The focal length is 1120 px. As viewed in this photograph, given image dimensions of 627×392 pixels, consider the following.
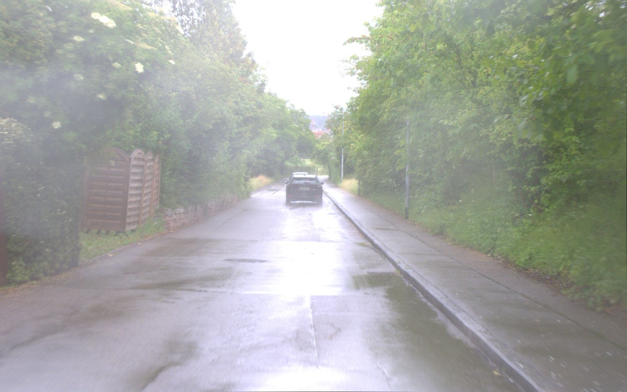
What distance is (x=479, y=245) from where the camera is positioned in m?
21.7

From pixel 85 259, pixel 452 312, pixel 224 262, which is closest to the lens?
pixel 452 312

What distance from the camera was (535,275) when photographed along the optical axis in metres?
15.7

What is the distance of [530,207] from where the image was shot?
19.2m

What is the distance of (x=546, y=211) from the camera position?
62.7 feet

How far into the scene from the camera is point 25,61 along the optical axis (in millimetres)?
14818

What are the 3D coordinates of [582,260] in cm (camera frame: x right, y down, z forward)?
(355, 90, 1465)

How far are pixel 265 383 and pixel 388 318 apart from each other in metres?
4.41

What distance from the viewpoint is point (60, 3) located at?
15689mm

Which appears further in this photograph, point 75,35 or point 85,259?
point 85,259

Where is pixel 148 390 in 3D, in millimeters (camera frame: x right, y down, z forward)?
(-1152, 1392, 7903)

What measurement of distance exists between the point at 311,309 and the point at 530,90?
5590 mm

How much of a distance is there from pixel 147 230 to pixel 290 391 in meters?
16.8

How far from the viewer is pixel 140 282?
1513cm

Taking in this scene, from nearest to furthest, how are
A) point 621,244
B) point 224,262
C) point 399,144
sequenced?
point 621,244, point 224,262, point 399,144

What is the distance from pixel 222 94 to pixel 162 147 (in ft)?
9.65

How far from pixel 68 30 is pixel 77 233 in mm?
3018

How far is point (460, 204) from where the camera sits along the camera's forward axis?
2751cm

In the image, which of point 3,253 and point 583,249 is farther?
point 583,249

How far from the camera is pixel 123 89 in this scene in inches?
600

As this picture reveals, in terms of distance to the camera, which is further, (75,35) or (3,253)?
(75,35)

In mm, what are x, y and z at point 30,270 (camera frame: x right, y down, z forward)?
(-3591, 1000, 14305)

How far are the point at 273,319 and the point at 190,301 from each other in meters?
1.59
